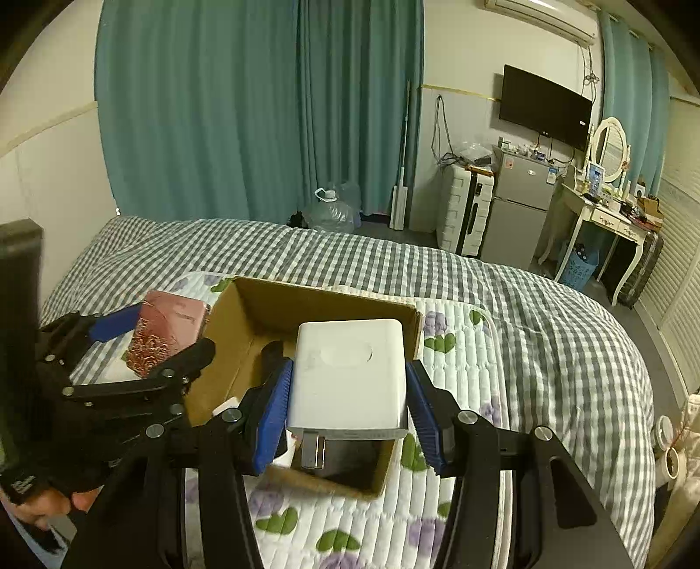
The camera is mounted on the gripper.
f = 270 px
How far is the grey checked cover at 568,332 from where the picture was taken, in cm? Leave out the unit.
27.0
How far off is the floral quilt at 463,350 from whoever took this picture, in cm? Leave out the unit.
33.1
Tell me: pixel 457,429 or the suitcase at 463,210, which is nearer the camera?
pixel 457,429
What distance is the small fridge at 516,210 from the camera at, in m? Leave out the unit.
1.379
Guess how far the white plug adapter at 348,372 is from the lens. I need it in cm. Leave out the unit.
10.6
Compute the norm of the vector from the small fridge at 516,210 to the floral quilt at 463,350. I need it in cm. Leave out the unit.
148.8
